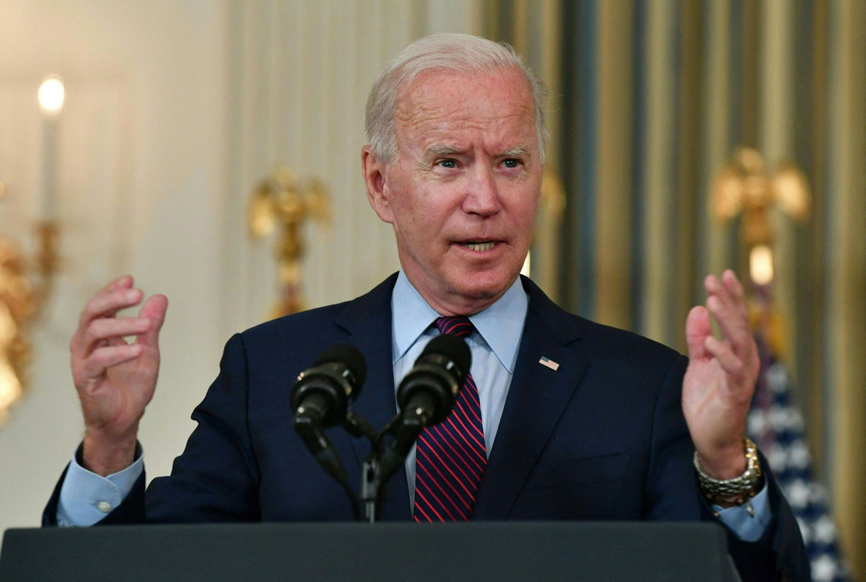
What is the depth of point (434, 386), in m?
3.135
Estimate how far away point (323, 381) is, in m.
3.152
